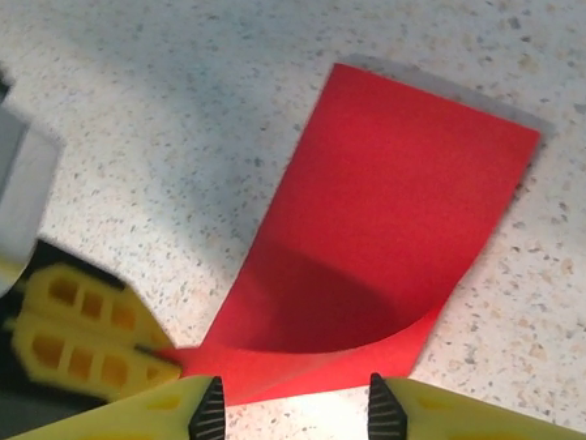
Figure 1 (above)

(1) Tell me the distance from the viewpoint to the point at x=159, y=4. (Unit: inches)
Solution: Around 12.0 inches
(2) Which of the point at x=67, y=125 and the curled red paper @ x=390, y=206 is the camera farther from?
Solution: The point at x=67, y=125
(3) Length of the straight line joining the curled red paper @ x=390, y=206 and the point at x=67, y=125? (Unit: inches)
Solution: Around 9.9 inches
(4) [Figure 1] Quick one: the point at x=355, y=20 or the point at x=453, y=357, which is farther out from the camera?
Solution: The point at x=355, y=20
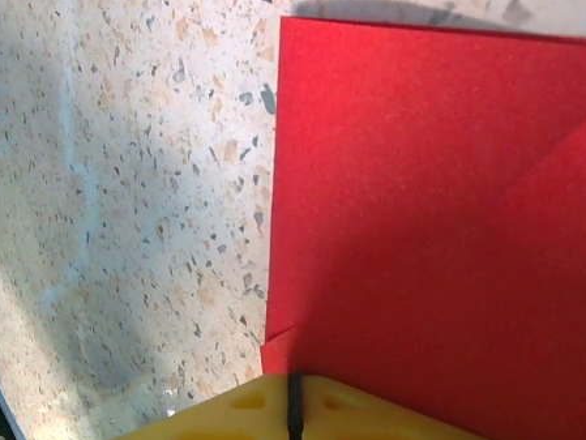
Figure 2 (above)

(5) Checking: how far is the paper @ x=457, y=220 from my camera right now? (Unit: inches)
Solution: Around 2.5 inches
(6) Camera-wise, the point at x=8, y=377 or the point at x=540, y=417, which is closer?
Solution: The point at x=540, y=417
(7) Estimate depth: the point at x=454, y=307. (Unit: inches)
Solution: Around 2.6 inches
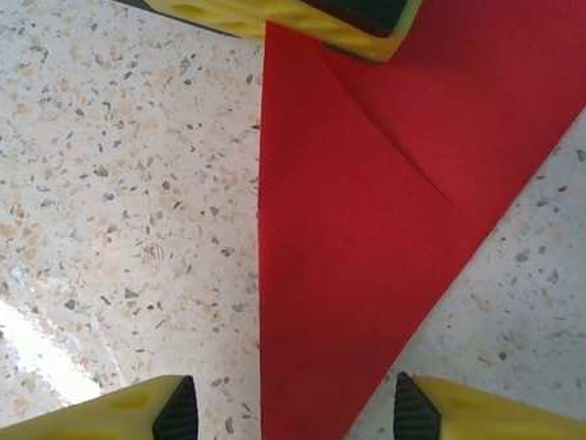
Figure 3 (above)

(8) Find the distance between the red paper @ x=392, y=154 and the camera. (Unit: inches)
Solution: Around 5.8 inches
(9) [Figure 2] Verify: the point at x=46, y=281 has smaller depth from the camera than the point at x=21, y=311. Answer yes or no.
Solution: Yes
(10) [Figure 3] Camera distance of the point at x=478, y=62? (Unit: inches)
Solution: Around 5.8 inches
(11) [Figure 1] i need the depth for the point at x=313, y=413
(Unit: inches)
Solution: Around 8.5 inches
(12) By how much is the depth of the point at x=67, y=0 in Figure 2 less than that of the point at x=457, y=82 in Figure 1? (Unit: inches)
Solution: 2.4 inches
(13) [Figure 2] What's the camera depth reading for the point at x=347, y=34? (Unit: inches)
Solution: Around 2.7 inches
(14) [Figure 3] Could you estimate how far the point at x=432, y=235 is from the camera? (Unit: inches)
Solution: Around 5.6 inches
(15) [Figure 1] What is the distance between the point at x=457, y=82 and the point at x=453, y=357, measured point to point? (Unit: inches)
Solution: Around 4.0 inches
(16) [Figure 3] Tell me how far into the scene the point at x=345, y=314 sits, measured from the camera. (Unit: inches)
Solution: Around 5.5 inches
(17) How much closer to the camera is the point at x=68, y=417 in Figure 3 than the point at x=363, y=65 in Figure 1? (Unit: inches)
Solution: 5.7 inches
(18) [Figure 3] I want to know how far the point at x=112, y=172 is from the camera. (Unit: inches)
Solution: Around 6.0 inches
